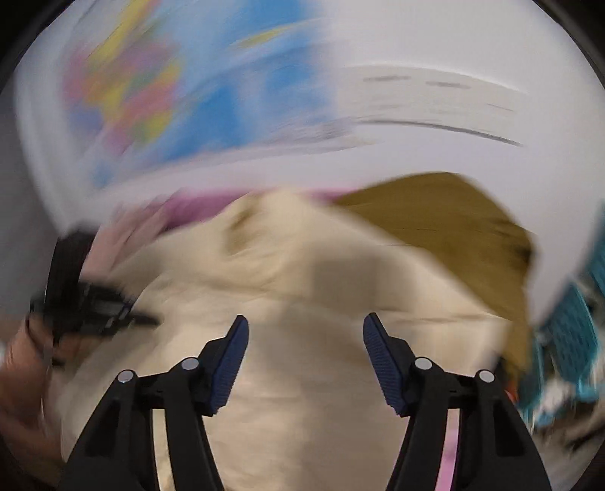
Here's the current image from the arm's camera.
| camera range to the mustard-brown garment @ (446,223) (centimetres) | 24.9 |
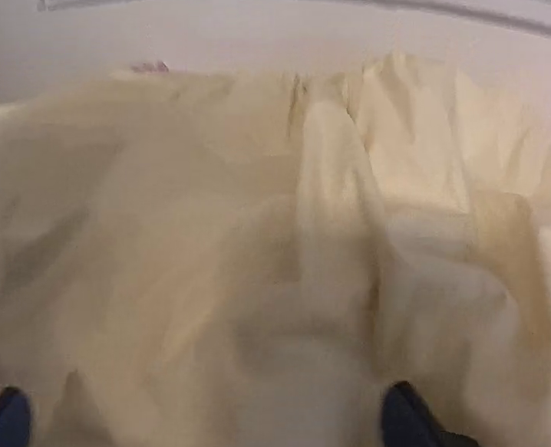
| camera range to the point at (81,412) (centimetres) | 11.8 |
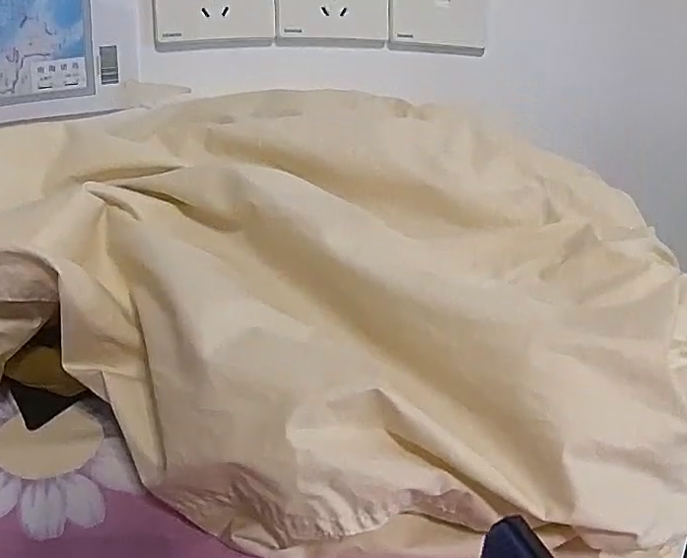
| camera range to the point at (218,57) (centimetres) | 42.1 |
